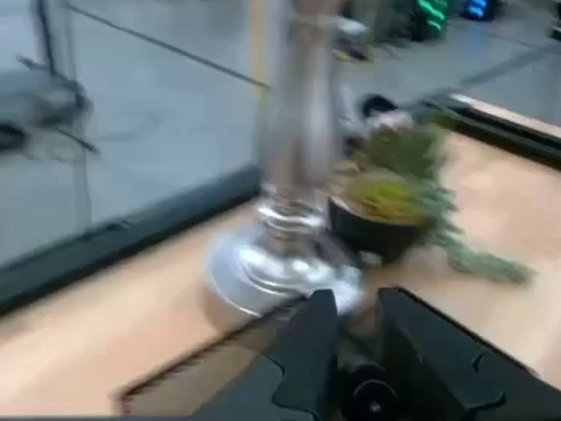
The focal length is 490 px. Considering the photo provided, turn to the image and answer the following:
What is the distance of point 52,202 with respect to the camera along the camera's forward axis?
82.77 inches

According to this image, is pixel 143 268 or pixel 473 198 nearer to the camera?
pixel 143 268

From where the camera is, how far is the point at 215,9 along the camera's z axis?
4884mm

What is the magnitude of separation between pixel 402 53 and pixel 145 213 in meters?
4.254

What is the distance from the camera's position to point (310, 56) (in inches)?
11.27

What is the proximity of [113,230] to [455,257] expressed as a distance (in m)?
0.302

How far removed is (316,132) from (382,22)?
176.25 inches

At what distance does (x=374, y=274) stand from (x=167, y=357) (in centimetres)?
18.8

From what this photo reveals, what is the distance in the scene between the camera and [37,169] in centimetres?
232.9

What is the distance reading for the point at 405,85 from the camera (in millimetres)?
3541

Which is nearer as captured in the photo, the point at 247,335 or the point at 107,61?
the point at 247,335

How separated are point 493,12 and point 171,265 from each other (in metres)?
5.224

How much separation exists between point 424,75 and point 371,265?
3706 millimetres

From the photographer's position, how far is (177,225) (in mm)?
448

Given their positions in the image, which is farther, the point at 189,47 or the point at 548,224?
the point at 189,47

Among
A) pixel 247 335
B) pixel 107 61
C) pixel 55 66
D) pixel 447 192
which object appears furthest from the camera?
pixel 107 61

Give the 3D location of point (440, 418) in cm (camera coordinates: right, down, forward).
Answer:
(2.2, 2.9, 6.6)

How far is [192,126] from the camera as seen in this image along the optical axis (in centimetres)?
291.2

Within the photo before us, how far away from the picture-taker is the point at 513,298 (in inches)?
16.26

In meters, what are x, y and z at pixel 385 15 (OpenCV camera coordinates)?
(0.942, -1.740, 4.380)

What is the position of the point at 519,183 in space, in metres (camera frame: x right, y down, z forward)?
(0.300, -0.034, 0.603)

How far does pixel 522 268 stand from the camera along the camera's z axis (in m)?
0.436

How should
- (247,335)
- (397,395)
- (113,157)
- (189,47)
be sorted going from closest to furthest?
(397,395) → (247,335) → (113,157) → (189,47)
